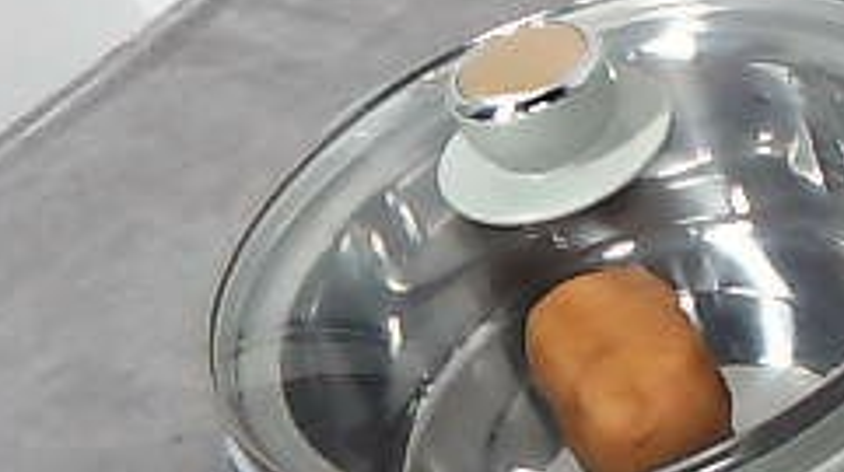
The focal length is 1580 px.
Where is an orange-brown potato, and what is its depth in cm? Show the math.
Location: (625, 372)
Edge pixels: (551, 407), (699, 333)
Size in pixels = sqrt((699 - 551)**2 + (407 - 333)**2) = 165 px
Physical size ~ 5.2 cm
Distance = focal length * physical size / size in pixels = 1580 * 5.2 / 165 = 49.8 cm
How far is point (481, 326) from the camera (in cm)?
55.6
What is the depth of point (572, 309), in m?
0.50
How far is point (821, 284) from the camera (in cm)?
53.9
